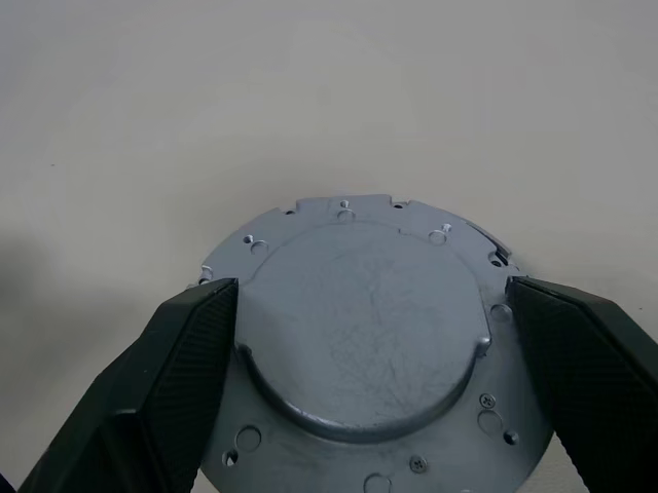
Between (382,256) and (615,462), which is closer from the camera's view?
(615,462)

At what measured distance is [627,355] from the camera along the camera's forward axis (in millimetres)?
60

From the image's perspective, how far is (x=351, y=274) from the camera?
97 millimetres

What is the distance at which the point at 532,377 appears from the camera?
0.277ft

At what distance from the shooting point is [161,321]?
7.0cm

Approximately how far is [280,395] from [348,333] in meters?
0.019

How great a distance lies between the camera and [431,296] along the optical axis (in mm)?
92

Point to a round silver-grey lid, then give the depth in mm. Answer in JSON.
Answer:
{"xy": [366, 325], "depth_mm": 88}

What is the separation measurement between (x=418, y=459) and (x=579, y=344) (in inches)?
1.38

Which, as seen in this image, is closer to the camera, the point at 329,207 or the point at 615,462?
the point at 615,462

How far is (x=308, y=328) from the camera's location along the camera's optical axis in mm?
89

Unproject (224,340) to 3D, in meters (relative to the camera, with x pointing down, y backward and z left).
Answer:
(0.020, -0.087, 0.021)

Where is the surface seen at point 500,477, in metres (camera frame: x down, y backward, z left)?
(0.042, -0.073, -0.032)

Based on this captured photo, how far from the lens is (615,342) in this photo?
0.205 feet

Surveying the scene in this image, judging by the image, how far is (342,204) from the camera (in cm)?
11.7

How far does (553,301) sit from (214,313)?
6.7 cm

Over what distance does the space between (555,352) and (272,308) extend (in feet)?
0.192
